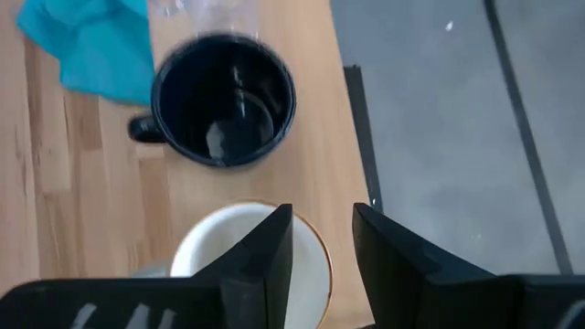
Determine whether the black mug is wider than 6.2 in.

No.

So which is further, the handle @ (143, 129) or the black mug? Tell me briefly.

The black mug sits farther back.

